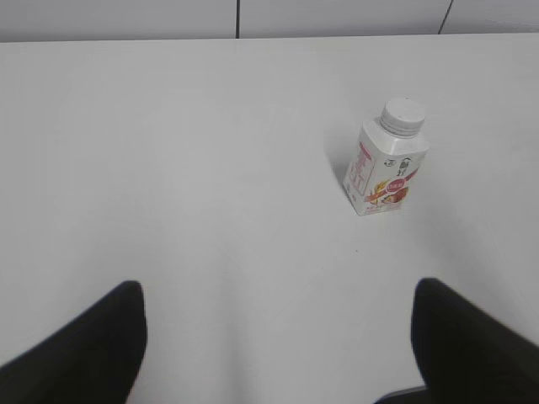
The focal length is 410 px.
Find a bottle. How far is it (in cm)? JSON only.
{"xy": [385, 167], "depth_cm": 36.0}
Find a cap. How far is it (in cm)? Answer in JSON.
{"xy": [401, 117], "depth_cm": 33.9}
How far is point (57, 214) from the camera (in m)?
0.393
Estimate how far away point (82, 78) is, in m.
0.547
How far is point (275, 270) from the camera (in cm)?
36.6
